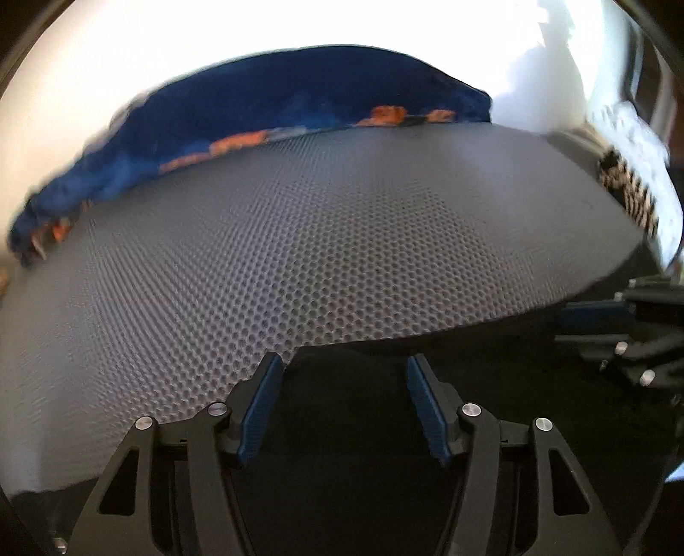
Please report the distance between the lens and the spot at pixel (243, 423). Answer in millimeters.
Approximately 69 millimeters.
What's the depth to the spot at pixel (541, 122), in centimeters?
Roughly 46.3 centimeters.
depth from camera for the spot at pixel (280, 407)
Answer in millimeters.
Maybe 105 millimeters.
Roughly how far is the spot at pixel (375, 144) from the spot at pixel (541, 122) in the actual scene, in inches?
The distance is about 25.0 inches.
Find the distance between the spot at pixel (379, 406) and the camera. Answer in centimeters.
10.5 centimeters.
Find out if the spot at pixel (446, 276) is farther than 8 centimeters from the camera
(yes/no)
yes
